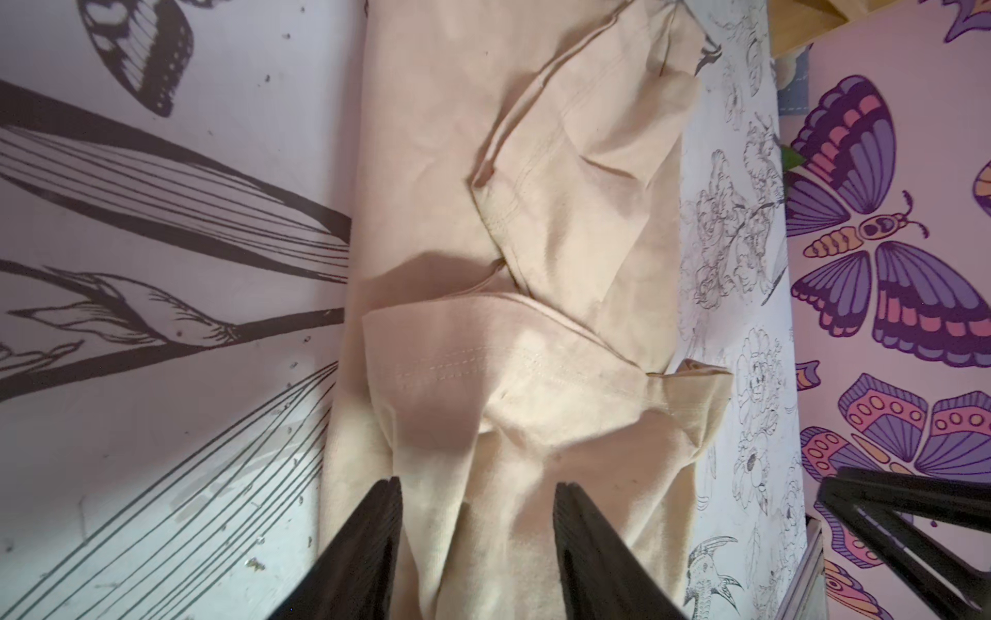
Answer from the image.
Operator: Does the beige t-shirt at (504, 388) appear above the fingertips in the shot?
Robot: yes
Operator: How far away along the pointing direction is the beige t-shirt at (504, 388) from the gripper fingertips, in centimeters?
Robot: approx. 4.6 centimetres
